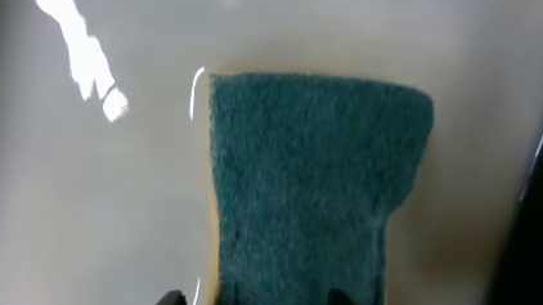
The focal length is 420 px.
(1) What is the distance between the camera and the point at (490, 122)?
a: 12.8 centimeters
b: 6.5 centimeters
Solution: a
(2) Camera distance of the point at (327, 194)?
a: 4.7 centimeters
b: 9.8 centimeters
Solution: b
(3) Depth of the point at (462, 259) from the viewer?
a: 46.5 centimeters
b: 24.6 centimeters
c: 13.1 centimeters
Solution: c
(4) Say the depth of the point at (73, 1).
a: 11.9 centimeters
b: 85.4 centimeters
c: 22.9 centimeters
d: 44.3 centimeters
Solution: a
(5) For this image, determine the depth of the point at (322, 139).
a: 19.6 centimeters
b: 9.6 centimeters
Solution: b
(6) Which has more distance from the camera: the point at (393, 192) or the point at (161, 205)?
a: the point at (161, 205)
b: the point at (393, 192)
Solution: a
